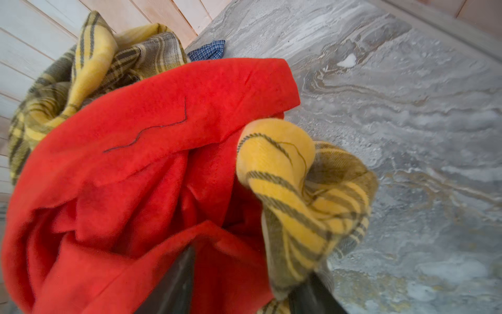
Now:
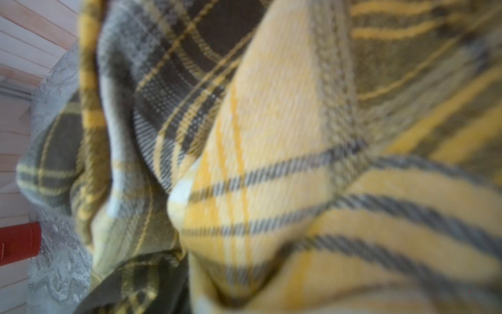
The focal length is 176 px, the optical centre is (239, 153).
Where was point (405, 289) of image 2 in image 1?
moved
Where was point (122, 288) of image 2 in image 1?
moved
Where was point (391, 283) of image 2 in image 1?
moved
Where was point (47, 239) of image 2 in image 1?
out of view
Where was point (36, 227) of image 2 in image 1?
out of view
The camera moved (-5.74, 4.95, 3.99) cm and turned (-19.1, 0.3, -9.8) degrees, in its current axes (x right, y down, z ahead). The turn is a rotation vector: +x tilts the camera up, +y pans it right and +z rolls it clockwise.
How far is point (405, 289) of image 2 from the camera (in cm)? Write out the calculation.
Match in image 1: it moved, so can't triangulate
Depth ≈ 3.5 cm
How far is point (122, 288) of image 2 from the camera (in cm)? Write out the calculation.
Match in image 1: it moved, so can't triangulate
Depth ≈ 6.9 cm
